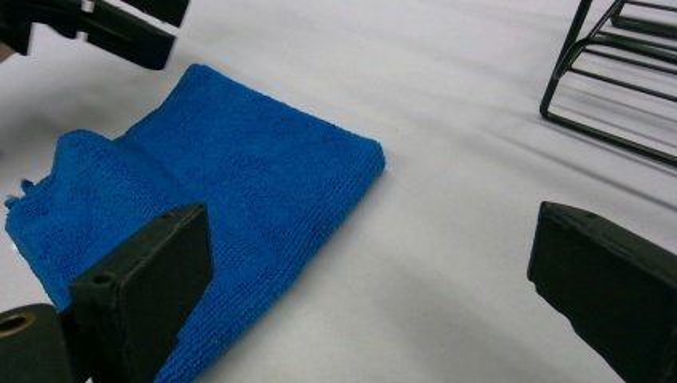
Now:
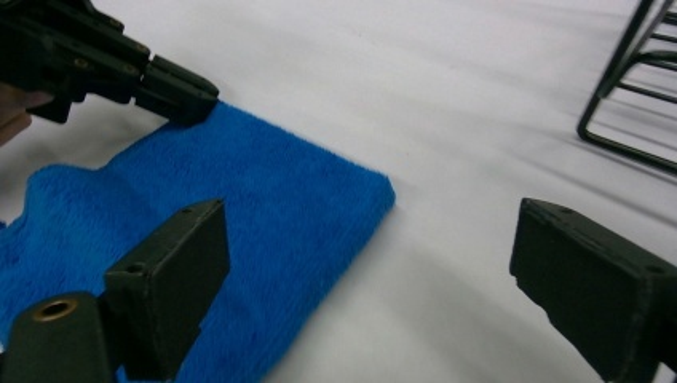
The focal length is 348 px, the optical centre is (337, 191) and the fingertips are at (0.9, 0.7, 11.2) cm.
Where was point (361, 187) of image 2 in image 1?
[357, 150]
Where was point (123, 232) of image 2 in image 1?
[148, 185]
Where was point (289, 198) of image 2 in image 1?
[294, 161]
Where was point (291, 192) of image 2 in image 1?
[295, 156]
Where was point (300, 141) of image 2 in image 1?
[303, 114]
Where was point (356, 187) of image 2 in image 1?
[353, 151]
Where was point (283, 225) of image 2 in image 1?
[289, 182]
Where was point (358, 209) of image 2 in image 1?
[355, 168]
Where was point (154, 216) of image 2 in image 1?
[171, 177]
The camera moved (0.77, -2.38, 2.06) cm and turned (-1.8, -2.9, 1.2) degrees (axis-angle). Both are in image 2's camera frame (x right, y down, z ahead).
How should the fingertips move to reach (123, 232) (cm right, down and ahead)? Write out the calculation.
In image 1: (148, 185)
Lens distortion: small
Without the rotation = (148, 185) rotated by (1.8, 2.9, -1.2) degrees = (170, 178)
Shift in y = 178 - 232 = -54 px
Pixels from centre = 178 - 191 = -13 px
Depth = (focal length * move down - pixels from centre * move ahead) / shift = (348 * (-2.38) - (-13) * 2.06) / (-54) = (-828.24 - (-26.78)) / (-54) = -801.46 / (-54) = 14.8 cm
Right of the camera = (x - centre x) * depth / focal length = (123 - 337) * 14.8 / 348 = -9.1 cm
Down from the camera = (y - centre y) * depth / focal length = (232 - 191) * 14.8 / 348 = 1.7 cm
From the fingertips = (right, down, depth) - fingertips = (-9.1, 1.7, 14.8) - (0.9, 0.7, 11.2) = (-10.0, 1.0, 3.6) cm
Between the fingers? no
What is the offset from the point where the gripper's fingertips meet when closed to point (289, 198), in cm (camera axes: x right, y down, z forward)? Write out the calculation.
In image 1: (294, 161)
Lens distortion: small
Without the rotation = (294, 161) rotated by (1.8, 2.9, -1.2) degrees = (311, 151)
Shift in y = 151 - 198 = -47 px
Pixels from centre = 151 - 191 = -40 px
Depth = (focal length * move down - pixels from centre * move ahead) / shift = (348 * (-2.38) - (-40) * 2.06) / (-47) = (-828.24 - (-82.4)) / (-47) = -745.84 / (-47) = 15.9 cm
Right of the camera = (x - centre x) * depth / focal length = (289 - 337) * 15.9 / 348 = -2.2 cm
Down from the camera = (y - centre y) * depth / focal length = (198 - 191) * 15.9 / 348 = 0.3 cm
From the fingertips = (right, down, depth) - fingertips = (-2.2, 0.3, 15.9) - (0.9, 0.7, 11.2) = (-3.1, -0.4, 4.7) cm
Between the fingers? no
